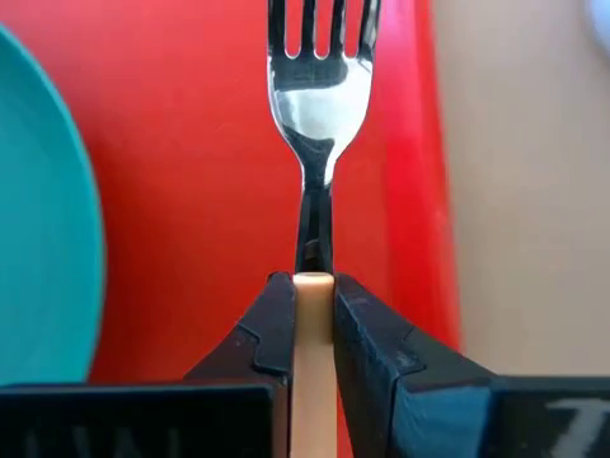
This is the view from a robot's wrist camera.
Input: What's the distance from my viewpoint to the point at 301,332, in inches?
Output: 3.8in
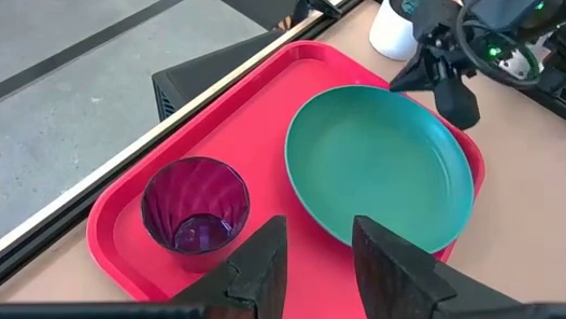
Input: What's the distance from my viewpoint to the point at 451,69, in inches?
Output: 16.0in
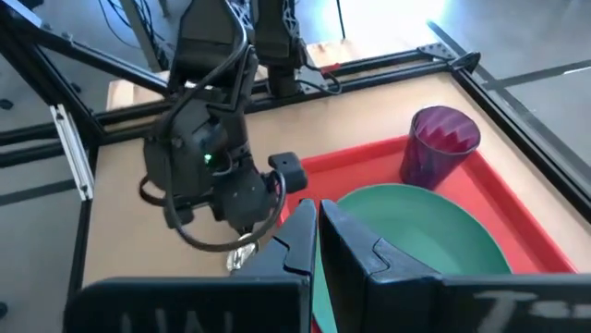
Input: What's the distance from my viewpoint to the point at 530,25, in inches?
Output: 89.9in
